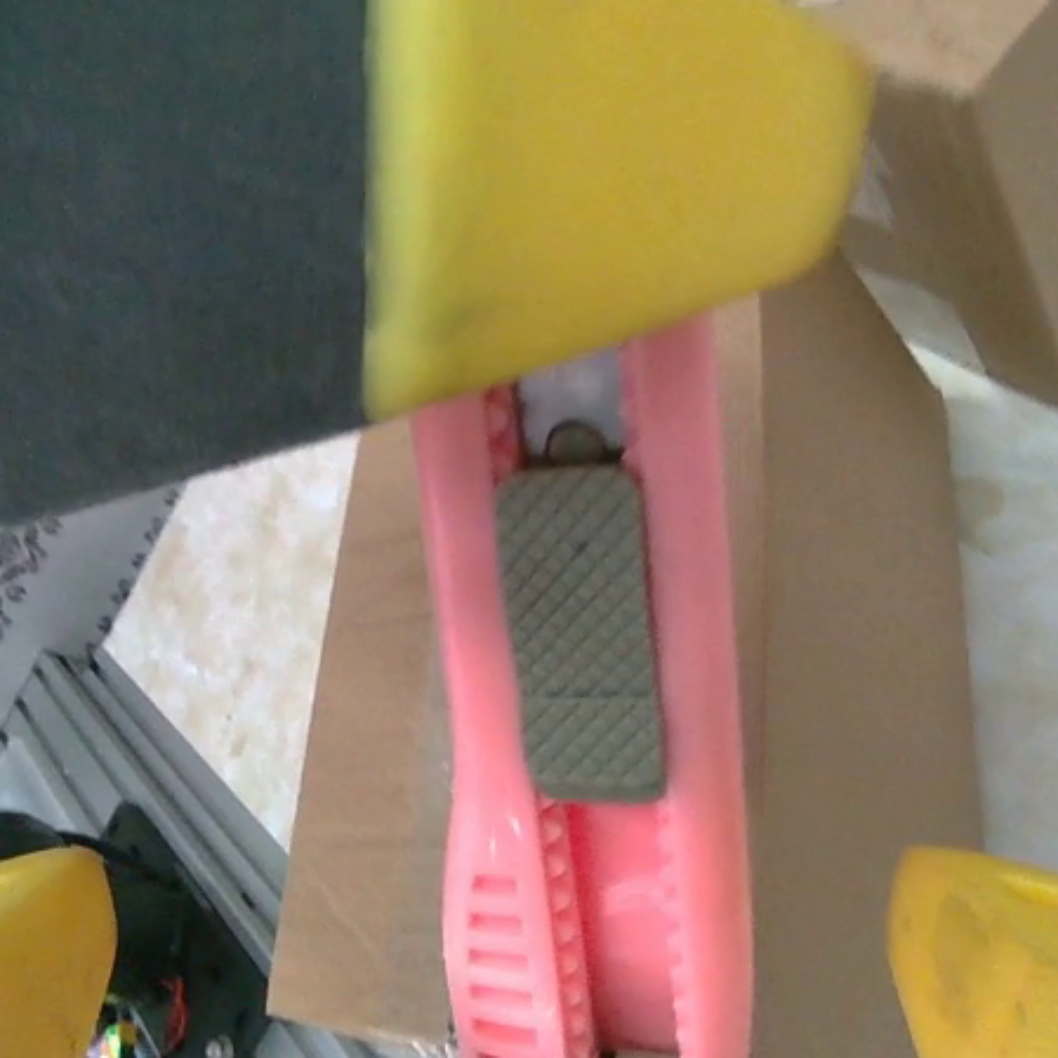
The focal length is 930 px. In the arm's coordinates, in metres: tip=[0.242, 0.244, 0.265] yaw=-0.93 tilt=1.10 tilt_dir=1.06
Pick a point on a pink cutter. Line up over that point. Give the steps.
Pink cutter: at (583, 677)
Where the gripper would land: (514, 897)
Gap right in the image ≈ 0.017 m
Gap up in the image ≈ 0.016 m
Image right, in the arm's axes = (cos(yaw), sin(yaw)) = (cos(-0.93), sin(-0.93)) = (0.598, -0.802)
Image up, in the arm's axes = (-sin(yaw), cos(yaw)) = (0.802, 0.598)
Move = gap right × image right + gap up × image up = 0.017 × (0.598, -0.802) + 0.016 × (0.802, 0.598) = (0.023, -0.004) m
Target = tip + move = (0.242, 0.244) + (0.023, -0.004) = (0.265, 0.240) m
Length of the move = √(0.023² + (-0.004)²) = 0.023 m
Lined up before the move (within 0.02 m)? 0.023 ≥ 0.02, so no
